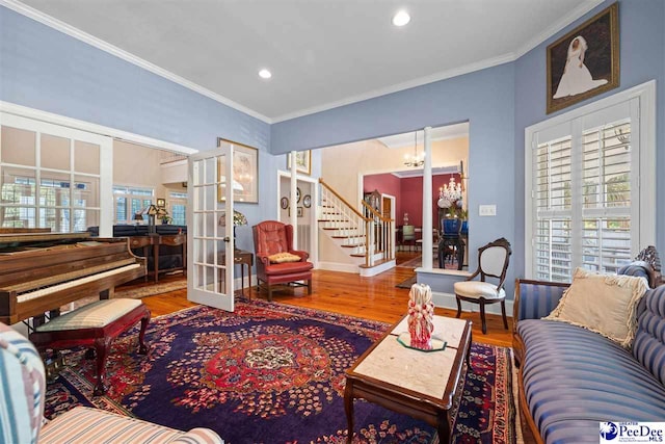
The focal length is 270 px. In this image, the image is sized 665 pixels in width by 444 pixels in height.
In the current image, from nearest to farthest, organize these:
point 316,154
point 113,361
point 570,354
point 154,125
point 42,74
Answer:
point 570,354 < point 113,361 < point 42,74 < point 154,125 < point 316,154

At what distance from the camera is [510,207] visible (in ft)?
10.2

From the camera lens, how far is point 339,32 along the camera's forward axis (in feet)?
8.91

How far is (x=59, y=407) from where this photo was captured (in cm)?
159

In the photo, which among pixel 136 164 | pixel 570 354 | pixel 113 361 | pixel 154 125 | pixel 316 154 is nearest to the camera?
pixel 570 354

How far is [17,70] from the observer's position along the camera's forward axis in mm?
2383

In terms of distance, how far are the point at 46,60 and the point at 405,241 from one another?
29.8ft

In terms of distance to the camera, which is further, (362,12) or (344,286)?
(344,286)

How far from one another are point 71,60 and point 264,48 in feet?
6.22

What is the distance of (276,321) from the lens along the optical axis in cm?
291

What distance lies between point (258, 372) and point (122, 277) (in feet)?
4.22

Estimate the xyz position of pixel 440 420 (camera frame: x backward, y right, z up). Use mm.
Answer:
(-1068, 424, -783)

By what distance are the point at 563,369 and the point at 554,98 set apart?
8.58ft

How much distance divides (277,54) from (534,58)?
276cm

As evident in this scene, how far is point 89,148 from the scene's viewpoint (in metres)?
2.87

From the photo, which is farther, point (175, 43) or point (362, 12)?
point (175, 43)

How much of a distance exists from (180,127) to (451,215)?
13.9ft

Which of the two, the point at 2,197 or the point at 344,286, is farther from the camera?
the point at 344,286

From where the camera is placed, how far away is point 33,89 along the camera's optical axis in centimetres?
247

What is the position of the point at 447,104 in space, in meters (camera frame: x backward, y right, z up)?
(-3.49, 1.48, 1.51)

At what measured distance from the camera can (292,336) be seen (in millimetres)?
2541

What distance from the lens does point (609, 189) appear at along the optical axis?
2.14m

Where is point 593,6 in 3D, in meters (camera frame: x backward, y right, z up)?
(-2.29, 2.20, 1.81)
